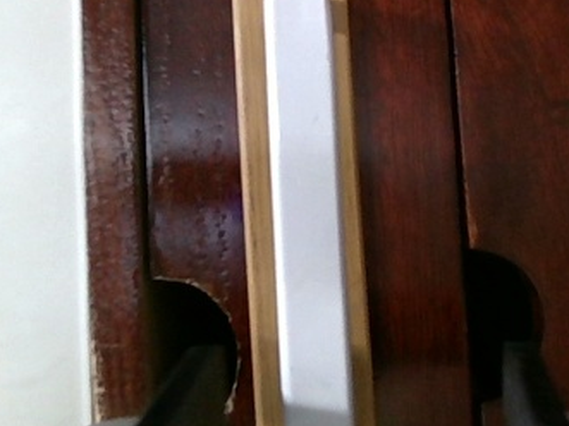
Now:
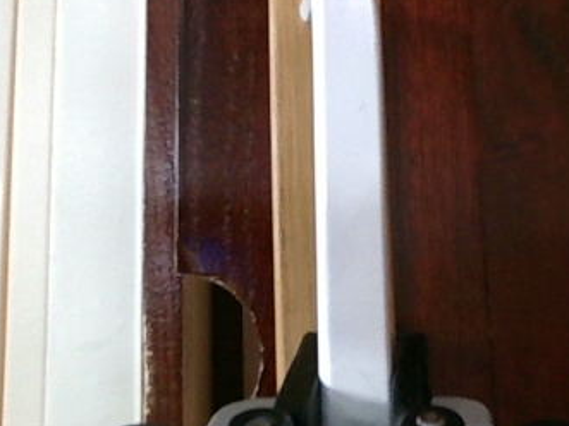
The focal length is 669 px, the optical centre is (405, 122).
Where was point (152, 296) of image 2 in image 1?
[100, 315]
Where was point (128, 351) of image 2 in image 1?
[73, 387]
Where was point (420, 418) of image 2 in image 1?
on the gripper
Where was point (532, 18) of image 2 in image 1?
out of view
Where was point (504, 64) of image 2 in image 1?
out of view
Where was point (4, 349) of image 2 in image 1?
out of view
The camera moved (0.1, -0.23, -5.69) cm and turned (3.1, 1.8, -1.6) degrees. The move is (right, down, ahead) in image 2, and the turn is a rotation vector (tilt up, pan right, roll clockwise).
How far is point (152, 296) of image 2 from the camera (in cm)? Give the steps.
Same point in image 1: (100, 315)
Lens distortion: small
Without the rotation = (100, 315) rotated by (-3.1, -1.8, 1.6) degrees = (63, 349)
Disparity in x = 63 − 152 = -89 px
Pixels from centre = 63 − 405 = -342 px
Depth = (focal length × move right − pixels from centre × move ahead) / disparity = (669 × 0.1 − (-342) × (-5.69)) / (-89) = (66.9 − 1945.98) / (-89) = -1879.08 / (-89) = 21.1 cm
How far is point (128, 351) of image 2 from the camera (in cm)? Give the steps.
Same point in image 1: (73, 387)
Lens distortion: small
Without the rotation = (73, 387) rotated by (-3.1, -1.8, 1.6) degrees = (30, 425)
Disparity in x = 30 − 128 = -98 px
Pixels from centre = 30 − 405 = -375 px
Depth = (focal length × move right − pixels from centre × move ahead) / disparity = (669 × 0.1 − (-375) × (-5.69)) / (-98) = (66.9 − 2133.75) / (-98) = -2066.85 / (-98) = 21.1 cm
